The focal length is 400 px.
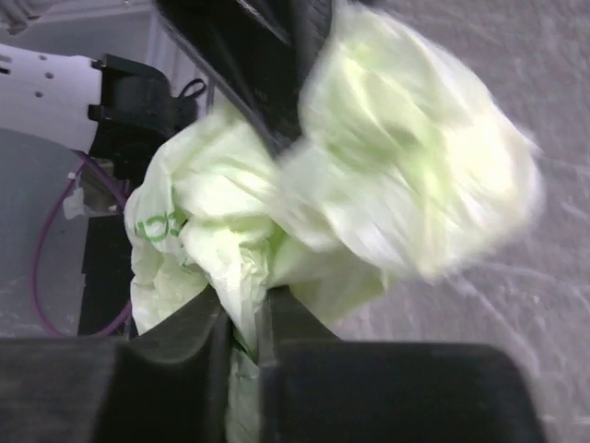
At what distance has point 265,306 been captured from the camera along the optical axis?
0.328 feet

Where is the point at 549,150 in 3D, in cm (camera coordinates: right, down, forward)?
(26.6, -7.4, 43.3)

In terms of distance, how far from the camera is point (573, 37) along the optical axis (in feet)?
1.568

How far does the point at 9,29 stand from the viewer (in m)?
0.553

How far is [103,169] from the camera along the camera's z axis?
0.443m

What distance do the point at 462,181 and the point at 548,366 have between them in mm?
358

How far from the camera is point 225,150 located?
4.78 inches

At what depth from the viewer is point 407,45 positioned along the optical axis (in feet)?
0.315

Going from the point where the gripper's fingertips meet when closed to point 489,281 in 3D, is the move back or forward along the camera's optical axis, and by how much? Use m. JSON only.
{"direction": "forward", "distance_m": 0.244}

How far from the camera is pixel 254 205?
113mm

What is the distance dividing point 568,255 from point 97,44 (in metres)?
0.616

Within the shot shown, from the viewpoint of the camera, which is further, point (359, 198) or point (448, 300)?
point (448, 300)

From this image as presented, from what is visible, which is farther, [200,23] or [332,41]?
[200,23]

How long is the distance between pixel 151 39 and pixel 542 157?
49.5 centimetres

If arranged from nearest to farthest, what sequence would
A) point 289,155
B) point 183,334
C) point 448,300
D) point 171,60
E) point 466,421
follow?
point 466,421, point 183,334, point 289,155, point 448,300, point 171,60

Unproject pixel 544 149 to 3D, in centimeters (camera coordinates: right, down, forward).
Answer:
(26.1, -7.6, 43.4)

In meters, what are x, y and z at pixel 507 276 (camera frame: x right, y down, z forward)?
(0.202, 0.052, 0.393)

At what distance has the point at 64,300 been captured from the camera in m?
0.411

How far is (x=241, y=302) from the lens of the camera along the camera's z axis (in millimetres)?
104

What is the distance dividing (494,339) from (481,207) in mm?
336

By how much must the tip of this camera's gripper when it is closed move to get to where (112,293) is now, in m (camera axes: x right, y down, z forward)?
(-0.177, 0.058, 0.260)

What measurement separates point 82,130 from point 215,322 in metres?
0.282

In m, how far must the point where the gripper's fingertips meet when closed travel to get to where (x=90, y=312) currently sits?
0.332

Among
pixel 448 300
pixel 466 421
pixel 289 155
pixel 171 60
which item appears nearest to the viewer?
pixel 466 421

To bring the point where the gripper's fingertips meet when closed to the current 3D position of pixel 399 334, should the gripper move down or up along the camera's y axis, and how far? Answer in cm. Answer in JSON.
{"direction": "down", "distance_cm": 8.8}

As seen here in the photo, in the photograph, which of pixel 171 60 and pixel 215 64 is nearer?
pixel 215 64

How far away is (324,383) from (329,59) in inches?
3.14
